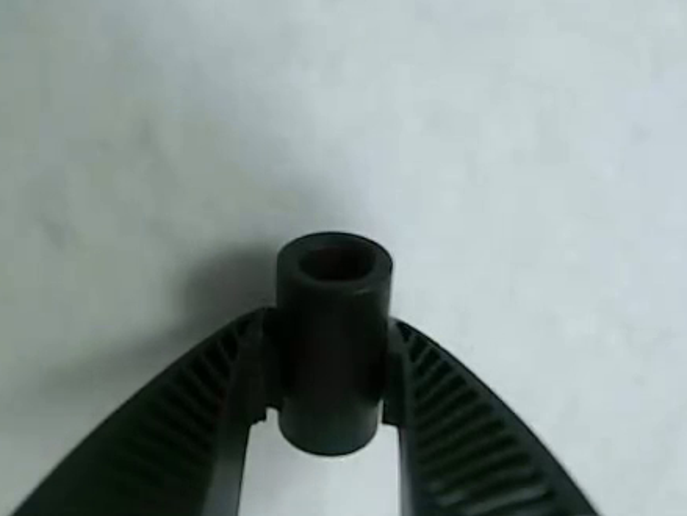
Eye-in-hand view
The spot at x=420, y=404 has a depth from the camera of 4.1 in.
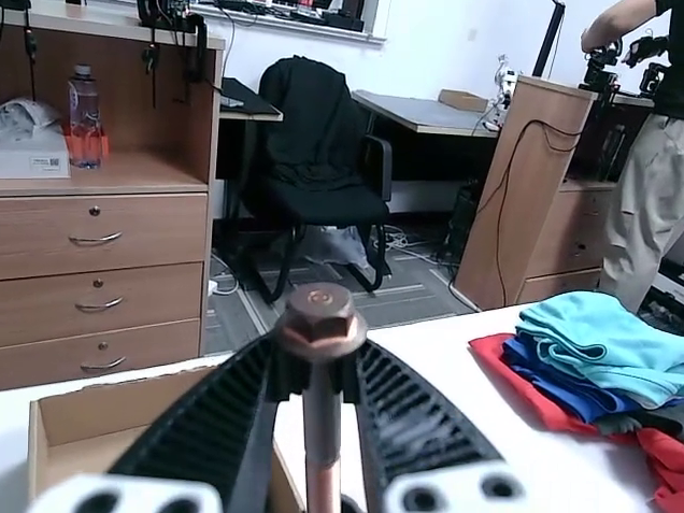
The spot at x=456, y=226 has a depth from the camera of 97.6 in.
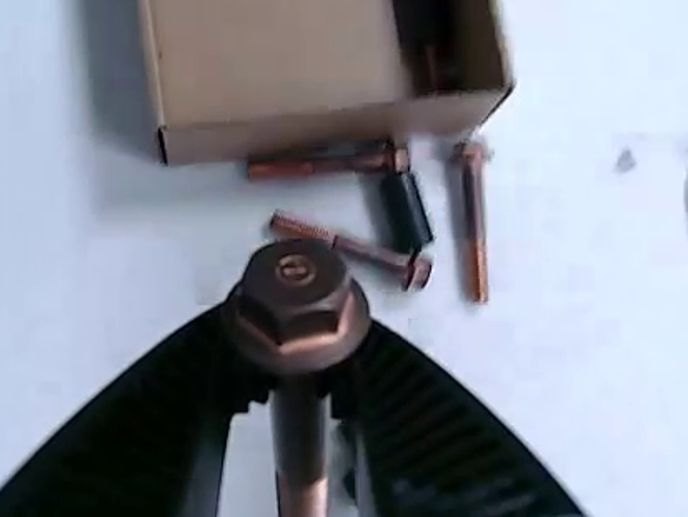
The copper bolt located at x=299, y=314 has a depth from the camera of 4.5 in.
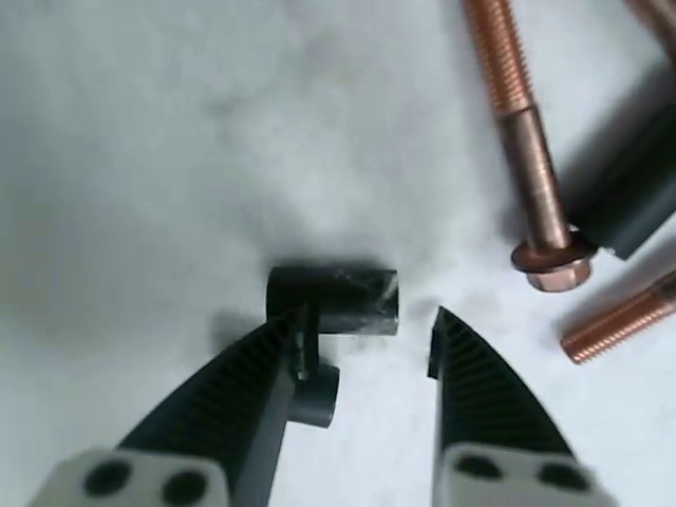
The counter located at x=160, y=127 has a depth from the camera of 4.6 in.
